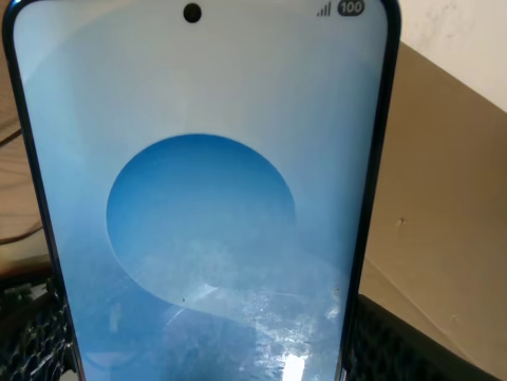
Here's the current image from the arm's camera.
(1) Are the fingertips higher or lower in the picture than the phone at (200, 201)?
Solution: Lower.
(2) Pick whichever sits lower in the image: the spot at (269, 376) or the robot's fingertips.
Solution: The spot at (269, 376).
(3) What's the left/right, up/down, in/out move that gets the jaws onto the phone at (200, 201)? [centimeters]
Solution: 0.1 centimetres left, then 3.5 centimetres up, then 0.0 centimetres back.
